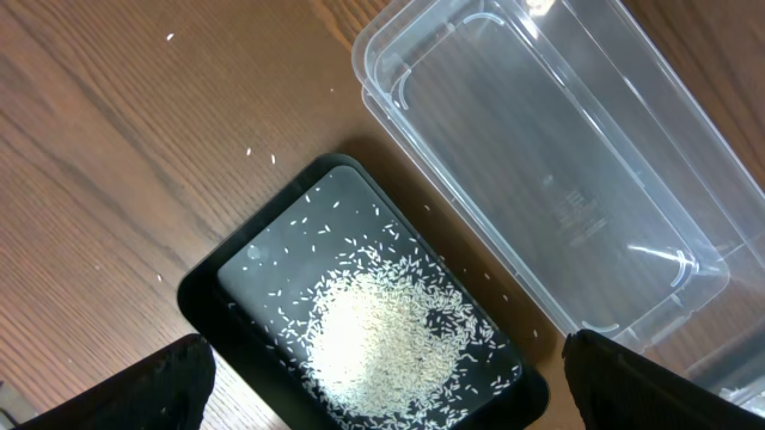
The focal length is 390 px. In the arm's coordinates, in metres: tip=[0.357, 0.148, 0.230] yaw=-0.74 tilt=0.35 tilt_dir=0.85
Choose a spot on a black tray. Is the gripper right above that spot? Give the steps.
Black tray: at (227, 311)
Going straight down, the gripper lands at: (386, 224)
Offset right in the picture ~ -0.142 m
Offset up in the picture ~ -0.081 m
Picture right, in the arm's axes = (cos(yaw), sin(yaw)) = (cos(-0.74), sin(-0.74)) = (0.738, -0.674)
Picture up, in the arm's axes = (-sin(yaw), cos(yaw)) = (0.674, 0.738)
Move = offset right * picture right + offset up * picture up = -0.142 * (0.738, -0.674) + (-0.081) * (0.674, 0.738) = (-0.159, 0.036) m
Goal = tip + move = (0.357, 0.148) + (-0.159, 0.036) = (0.198, 0.184) m
Length of the move = sqrt((-0.159)**2 + 0.036**2) = 0.163 m
Lined up (within 0.02 m)? 0.163 >= 0.02, so no
